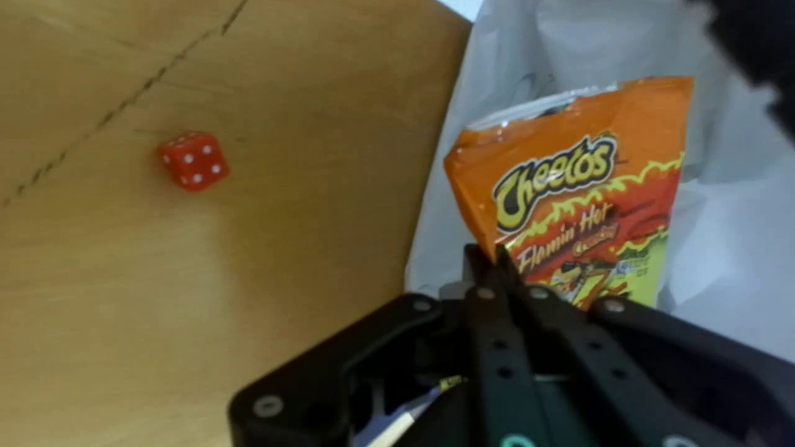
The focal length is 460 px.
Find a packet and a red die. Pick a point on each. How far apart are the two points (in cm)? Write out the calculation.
Packet: pixel (564, 165), depth ≈ 15.0 cm
Red die: pixel (191, 156), depth ≈ 15.5 cm
Gap across the image ≈ 12.5 cm
Depth gap = 15.5 - 15.0 = 0.5 cm
Distance = sqrt(gap across the image^2 + depth gap^2) = sqrt(12.5^2 + 0.5^2) = 12.5 cm
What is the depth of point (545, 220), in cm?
15.4
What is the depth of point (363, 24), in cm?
20.9
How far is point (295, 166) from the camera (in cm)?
20.0
